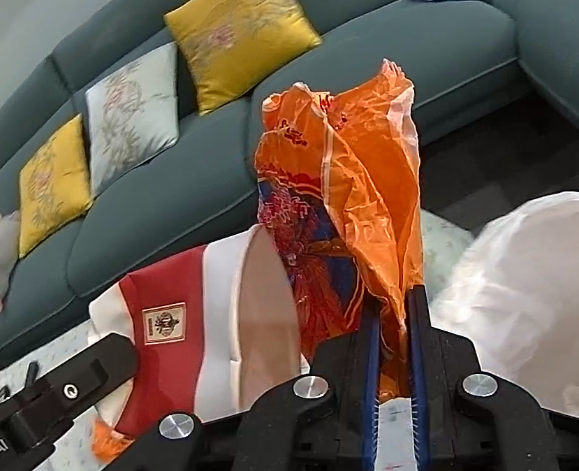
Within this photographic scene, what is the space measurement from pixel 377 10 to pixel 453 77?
18.33 inches

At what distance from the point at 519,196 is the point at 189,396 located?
1050 mm

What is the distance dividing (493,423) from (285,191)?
0.327 ft

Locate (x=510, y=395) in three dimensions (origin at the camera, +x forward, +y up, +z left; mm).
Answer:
(72, -32, -41)

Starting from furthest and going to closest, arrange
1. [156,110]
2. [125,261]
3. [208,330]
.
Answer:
[156,110] → [125,261] → [208,330]

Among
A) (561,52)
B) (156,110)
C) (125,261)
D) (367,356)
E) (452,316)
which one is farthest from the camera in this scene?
(156,110)

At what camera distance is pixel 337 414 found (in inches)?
3.18

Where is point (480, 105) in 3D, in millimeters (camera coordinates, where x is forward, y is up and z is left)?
(954, 320, -461)

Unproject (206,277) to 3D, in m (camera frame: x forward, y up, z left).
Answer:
(0.154, -0.015, 0.030)

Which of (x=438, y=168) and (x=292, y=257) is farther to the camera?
(x=438, y=168)

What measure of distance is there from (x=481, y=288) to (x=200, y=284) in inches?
12.23

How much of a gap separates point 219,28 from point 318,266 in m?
1.297

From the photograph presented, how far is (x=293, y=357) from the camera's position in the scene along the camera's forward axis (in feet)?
0.505

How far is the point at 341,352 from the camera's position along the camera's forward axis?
98 mm

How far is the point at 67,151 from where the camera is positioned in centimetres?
150.3

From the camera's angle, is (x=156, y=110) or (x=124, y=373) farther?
(x=156, y=110)

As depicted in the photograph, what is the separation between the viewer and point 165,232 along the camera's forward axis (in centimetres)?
112.0

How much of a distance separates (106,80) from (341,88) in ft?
3.135

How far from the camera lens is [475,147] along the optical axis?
1173mm

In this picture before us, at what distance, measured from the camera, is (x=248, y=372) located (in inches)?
5.34

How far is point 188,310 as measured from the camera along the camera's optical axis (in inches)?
6.20

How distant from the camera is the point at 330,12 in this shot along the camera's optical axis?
126.4cm

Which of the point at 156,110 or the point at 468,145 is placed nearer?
the point at 468,145
